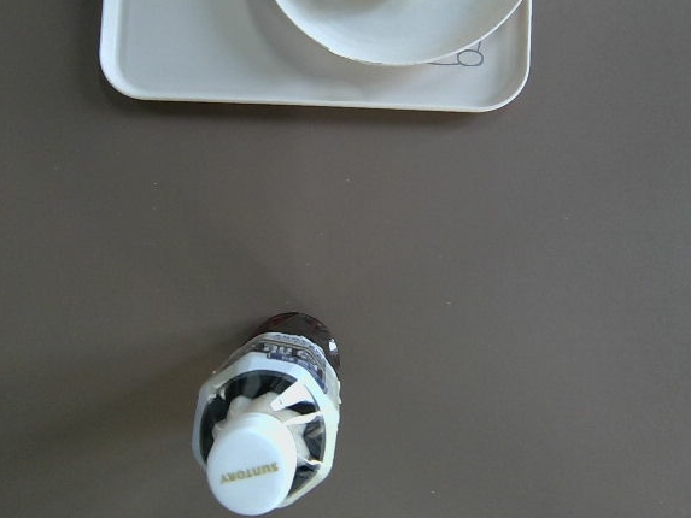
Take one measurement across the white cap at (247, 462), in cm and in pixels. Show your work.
Physical size ~ 3.0 cm
Endpoints: (211, 450), (292, 477)
Size in pixels = sqrt((292 - 211)**2 + (477 - 450)**2) = 85 px
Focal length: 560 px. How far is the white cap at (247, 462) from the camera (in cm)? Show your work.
Depth = focal length * physical size / size in pixels = 560 * 3.0 / 85 = 19.8 cm
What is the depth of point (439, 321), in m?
0.398
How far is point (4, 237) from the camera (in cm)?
41.9
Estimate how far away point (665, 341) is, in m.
0.388
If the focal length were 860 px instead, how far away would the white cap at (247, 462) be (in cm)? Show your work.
Depth = focal length * physical size / size in pixels = 860 * 3.0 / 85 = 30.4 cm
